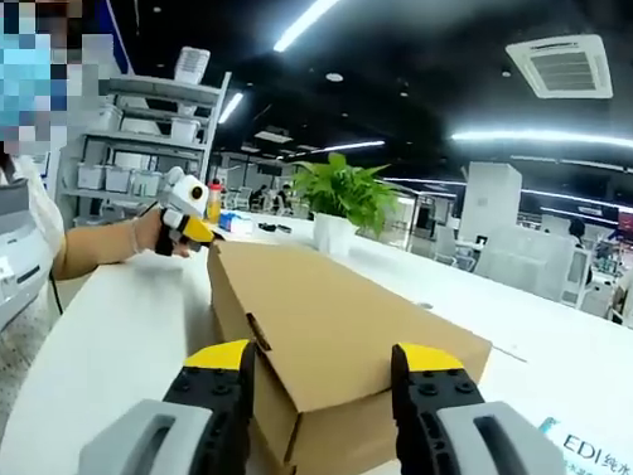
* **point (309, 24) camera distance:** 194 cm
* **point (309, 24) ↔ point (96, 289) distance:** 271 cm
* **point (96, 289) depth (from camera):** 28 cm
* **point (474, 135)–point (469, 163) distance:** 154 cm
